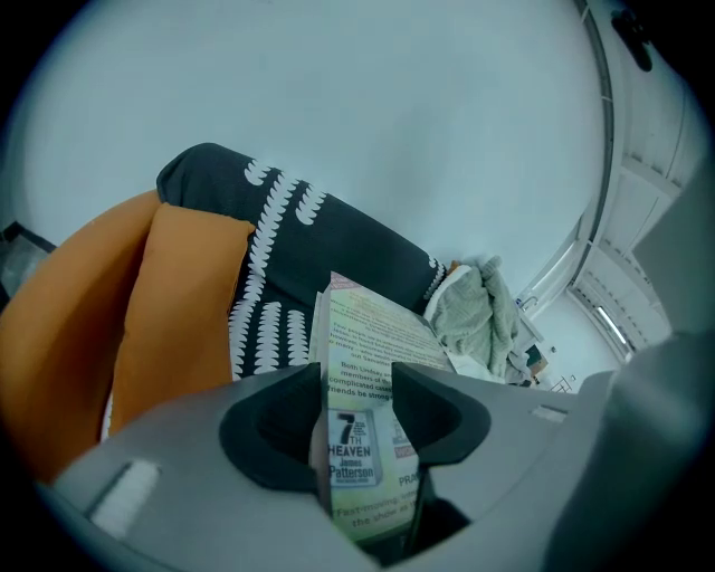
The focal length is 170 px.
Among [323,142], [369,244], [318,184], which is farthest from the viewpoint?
[369,244]

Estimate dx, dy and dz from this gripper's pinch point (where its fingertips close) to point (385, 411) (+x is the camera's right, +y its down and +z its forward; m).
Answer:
(0.011, 0.030, -0.020)

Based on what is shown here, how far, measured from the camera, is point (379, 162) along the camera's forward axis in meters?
0.373

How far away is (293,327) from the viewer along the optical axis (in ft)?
1.251

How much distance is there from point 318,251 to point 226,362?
29.0cm

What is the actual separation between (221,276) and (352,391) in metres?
0.245

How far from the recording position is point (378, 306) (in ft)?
0.476

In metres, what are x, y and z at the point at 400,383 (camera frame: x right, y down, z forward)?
(0.024, 0.057, 0.083)

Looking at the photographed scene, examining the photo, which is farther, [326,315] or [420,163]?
[420,163]

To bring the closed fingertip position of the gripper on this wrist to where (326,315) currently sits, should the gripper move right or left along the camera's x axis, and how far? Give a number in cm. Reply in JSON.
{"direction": "left", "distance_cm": 2.9}

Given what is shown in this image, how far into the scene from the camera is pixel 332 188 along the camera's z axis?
1.269 ft

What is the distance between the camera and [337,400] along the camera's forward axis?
0.082 m

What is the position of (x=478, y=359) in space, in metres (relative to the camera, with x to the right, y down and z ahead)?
(0.484, 0.314, 0.549)

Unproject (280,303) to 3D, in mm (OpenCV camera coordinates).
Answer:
(-196, 60, 415)

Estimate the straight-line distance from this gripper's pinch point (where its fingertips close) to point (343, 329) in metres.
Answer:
0.026

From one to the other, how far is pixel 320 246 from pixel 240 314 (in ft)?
0.780

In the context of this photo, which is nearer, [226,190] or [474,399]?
[474,399]

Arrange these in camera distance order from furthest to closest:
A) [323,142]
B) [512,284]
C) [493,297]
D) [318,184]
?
[512,284] → [493,297] → [318,184] → [323,142]

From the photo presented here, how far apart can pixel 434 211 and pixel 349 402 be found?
1.889 feet

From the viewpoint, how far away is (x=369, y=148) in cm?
34.5

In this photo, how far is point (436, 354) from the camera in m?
0.144

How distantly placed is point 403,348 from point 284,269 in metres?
0.332

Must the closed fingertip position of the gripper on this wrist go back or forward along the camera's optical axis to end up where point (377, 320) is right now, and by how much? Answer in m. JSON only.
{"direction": "forward", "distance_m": 0.024}

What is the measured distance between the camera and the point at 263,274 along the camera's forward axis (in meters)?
0.356

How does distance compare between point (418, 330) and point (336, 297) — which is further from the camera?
point (418, 330)

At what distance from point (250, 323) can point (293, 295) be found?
0.125 metres

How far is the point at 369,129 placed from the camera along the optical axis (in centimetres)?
31.5
